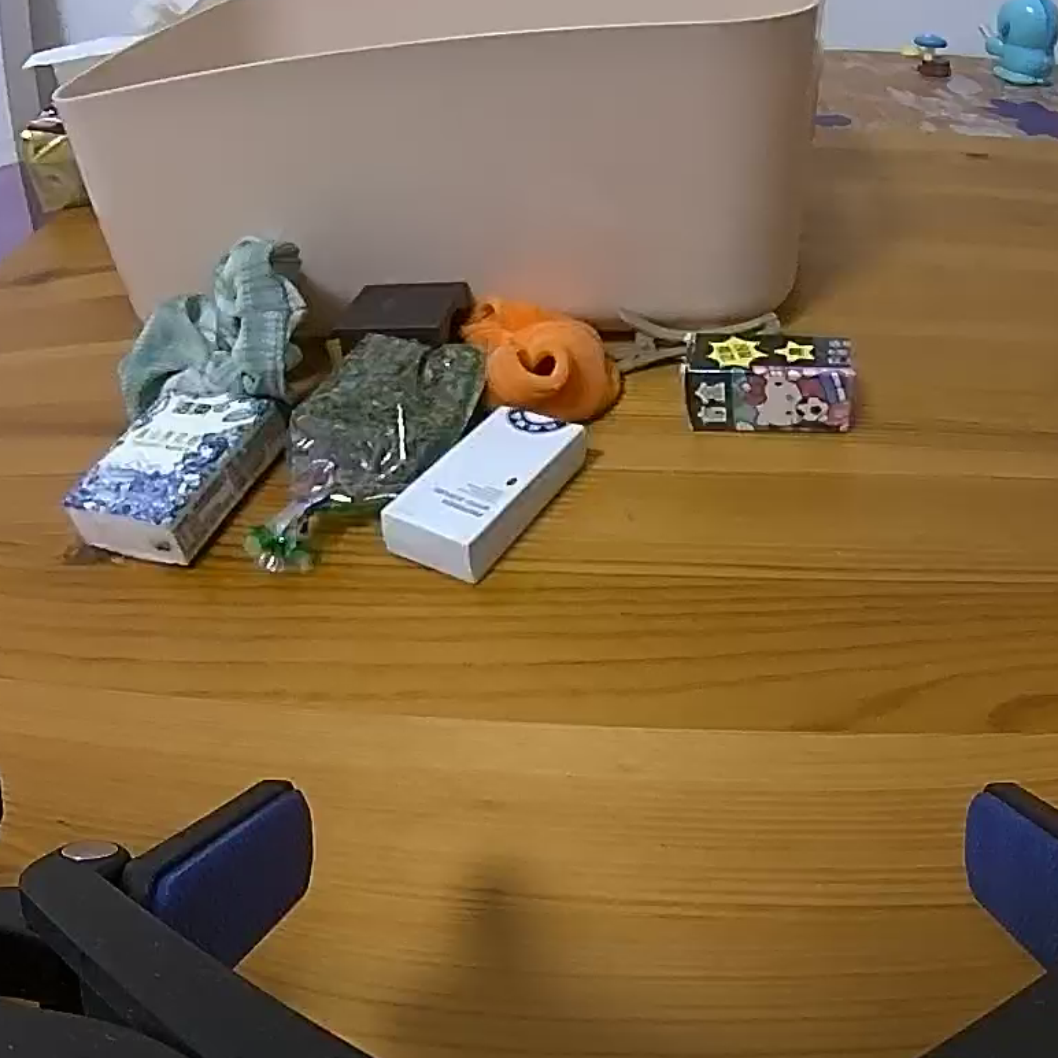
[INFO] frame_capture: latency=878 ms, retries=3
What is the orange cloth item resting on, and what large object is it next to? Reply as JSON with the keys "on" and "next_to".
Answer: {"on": "wooden table", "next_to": "large pale bin"}
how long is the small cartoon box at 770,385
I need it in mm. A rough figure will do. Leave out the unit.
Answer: 54
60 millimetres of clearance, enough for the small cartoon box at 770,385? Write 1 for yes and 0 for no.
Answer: 1
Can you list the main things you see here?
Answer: Large bin, small boxes, clear packet, green cloth, orange cloth, table, gripper
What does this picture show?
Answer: A gripper with two blue-padded fingers faces a wooden surface where small boxes, cloth items and a clear packet lie in front of a large pale bin.
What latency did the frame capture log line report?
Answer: 878 ms
